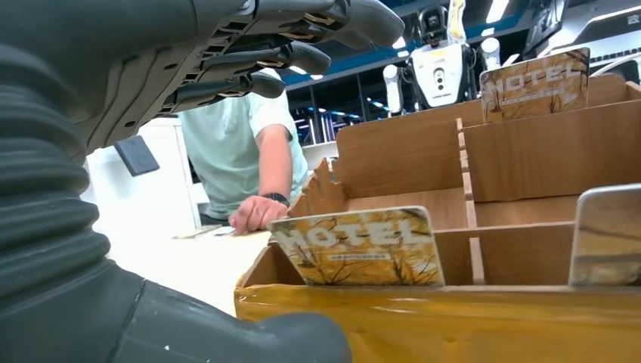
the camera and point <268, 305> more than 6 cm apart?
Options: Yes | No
Yes

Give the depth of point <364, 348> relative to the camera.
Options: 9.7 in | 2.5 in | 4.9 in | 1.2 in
4.9 in

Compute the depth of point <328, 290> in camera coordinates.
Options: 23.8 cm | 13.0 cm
13.0 cm

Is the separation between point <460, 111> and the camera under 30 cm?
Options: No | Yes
Yes

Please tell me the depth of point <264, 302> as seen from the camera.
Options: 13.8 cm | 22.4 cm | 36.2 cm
13.8 cm

